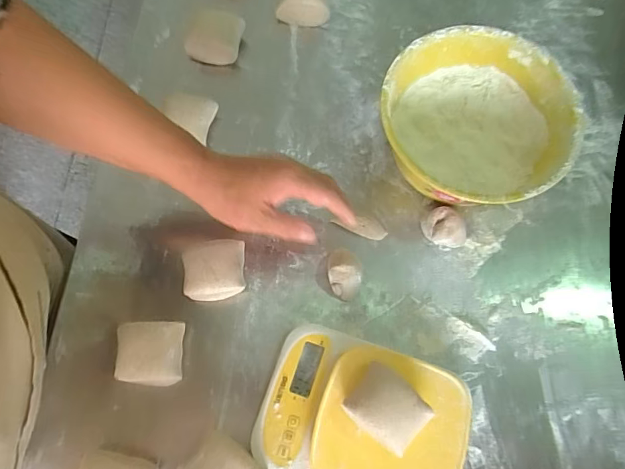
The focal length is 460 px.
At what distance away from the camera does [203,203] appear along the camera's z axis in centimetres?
40.3

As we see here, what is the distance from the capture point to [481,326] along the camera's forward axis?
506 mm

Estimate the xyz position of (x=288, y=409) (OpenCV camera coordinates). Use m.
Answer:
(-0.024, 0.174, 0.462)

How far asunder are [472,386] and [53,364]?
0.441 meters

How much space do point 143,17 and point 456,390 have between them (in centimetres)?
58.7

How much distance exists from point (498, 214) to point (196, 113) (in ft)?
1.233

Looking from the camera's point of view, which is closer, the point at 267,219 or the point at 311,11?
the point at 267,219

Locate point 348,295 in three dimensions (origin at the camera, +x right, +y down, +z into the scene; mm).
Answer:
(39, 68, 511)

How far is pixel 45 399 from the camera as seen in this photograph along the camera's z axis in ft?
1.560

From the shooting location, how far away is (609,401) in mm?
482

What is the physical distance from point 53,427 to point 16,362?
0.191 metres

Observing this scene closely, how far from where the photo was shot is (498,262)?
1.738 ft

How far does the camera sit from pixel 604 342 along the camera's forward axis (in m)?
0.501

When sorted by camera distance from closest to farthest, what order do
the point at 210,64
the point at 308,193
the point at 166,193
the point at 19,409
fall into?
the point at 19,409 < the point at 308,193 < the point at 166,193 < the point at 210,64

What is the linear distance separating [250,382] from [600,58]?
60.2 centimetres

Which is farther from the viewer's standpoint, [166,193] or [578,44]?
[578,44]

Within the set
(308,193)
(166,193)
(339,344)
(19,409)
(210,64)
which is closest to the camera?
(19,409)

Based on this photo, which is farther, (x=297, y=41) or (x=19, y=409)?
(x=297, y=41)

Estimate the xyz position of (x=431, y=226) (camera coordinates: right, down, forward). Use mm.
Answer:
(135, -9, 523)

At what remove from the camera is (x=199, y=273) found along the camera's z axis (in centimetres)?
47.7

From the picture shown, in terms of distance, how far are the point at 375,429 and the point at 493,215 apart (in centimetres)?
28.3

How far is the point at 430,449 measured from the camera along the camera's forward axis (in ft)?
1.448

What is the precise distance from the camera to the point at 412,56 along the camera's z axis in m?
0.517
